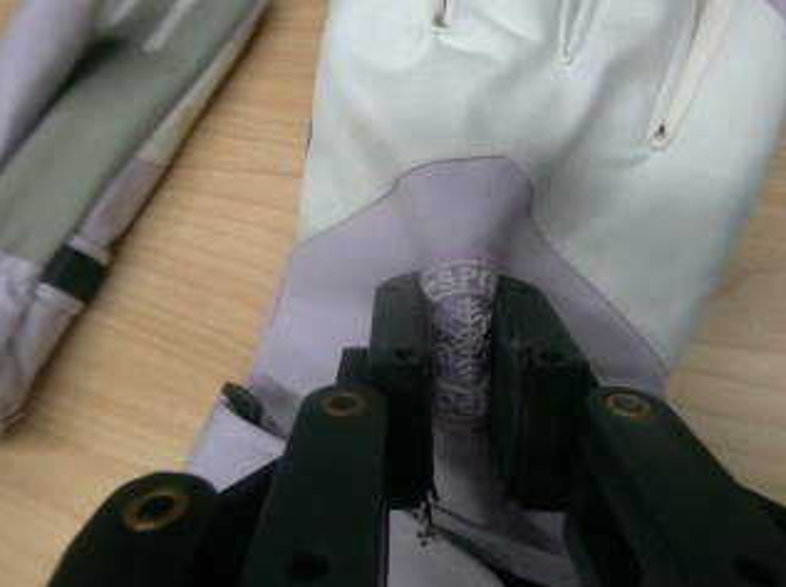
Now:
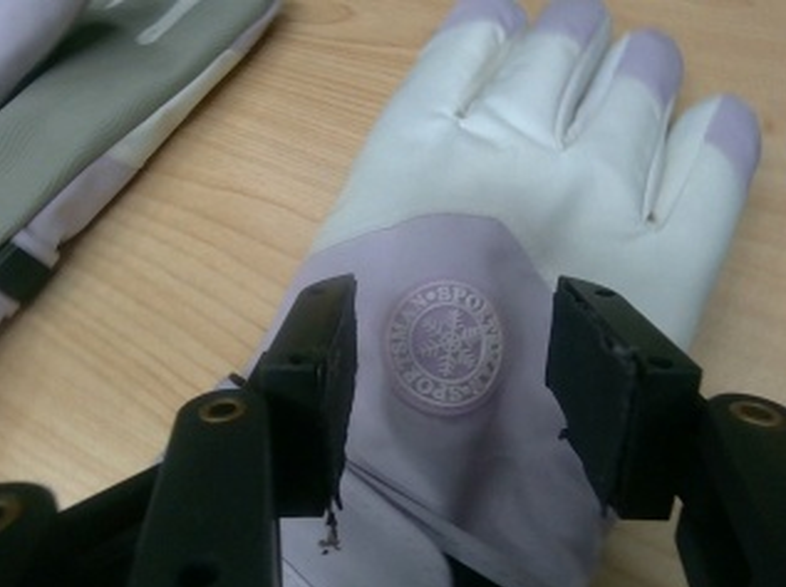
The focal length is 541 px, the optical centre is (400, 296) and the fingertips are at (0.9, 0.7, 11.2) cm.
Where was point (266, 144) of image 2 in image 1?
[278, 125]
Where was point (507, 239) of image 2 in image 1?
[516, 179]
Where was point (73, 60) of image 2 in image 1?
[89, 77]
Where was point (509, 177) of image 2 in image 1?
[509, 100]
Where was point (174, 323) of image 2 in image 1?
[226, 296]
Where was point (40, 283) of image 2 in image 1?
[97, 282]
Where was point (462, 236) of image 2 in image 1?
[464, 187]
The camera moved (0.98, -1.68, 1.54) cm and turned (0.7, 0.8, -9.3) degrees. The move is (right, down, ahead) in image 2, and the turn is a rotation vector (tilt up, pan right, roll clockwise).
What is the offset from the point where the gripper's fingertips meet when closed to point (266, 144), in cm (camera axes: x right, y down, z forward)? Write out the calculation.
In image 1: (278, 125)
Lens distortion: small
Without the rotation = (278, 125) rotated by (-0.7, -0.8, 9.3) degrees = (299, 114)
Disparity in x = 299 − 266 = 33 px
Pixels from centre = 299 − 400 = -101 px
Depth = (focal length × move right − pixels from centre × move ahead) ÷ disparity = (541 × 0.98 − (-101) × 1.54) ÷ 33 = (530.18 − (-155.54)) ÷ 33 = 685.72 ÷ 33 = 20.8 cm
Right of the camera = (x − centre x) × depth ÷ focal length = (266 − 400) × 20.8 ÷ 541 = -5.2 cm
Down from the camera = (y − centre y) × depth ÷ focal length = (144 − 296) × 20.8 ÷ 541 = -5.8 cm
Offset = (right, down, depth) − fingertips = (-5.2, -5.8, 20.8) − (0.9, 0.7, 11.2) = (-6.1, -6.5, 9.6) cm
Between the fingers? no
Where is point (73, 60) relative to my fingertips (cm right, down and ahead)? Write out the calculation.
In image 1: (89, 77)
Lens distortion: small
Without the rotation = (89, 77) rotated by (-0.7, -0.8, 9.3) degrees = (120, 35)
Disparity in x = 120 − 73 = 47 px
Pixels from centre = 120 − 400 = -280 px
Depth = (focal length × move right − pixels from centre × move ahead) ÷ disparity = (541 × 0.98 − (-280) × 1.54) ÷ 47 = (530.18 − (-431.2)) ÷ 47 = 961.38 ÷ 47 = 20.5 cm
Right of the camera ≈ -12.6 cm
Down from the camera ≈ -9.0 cm
Offset = (right, down, depth) − fingertips = (-12.6, -9.0, 20.5) − (0.9, 0.7, 11.2) = (-13.5, -9.7, 9.3) cm
Between the fingers? no
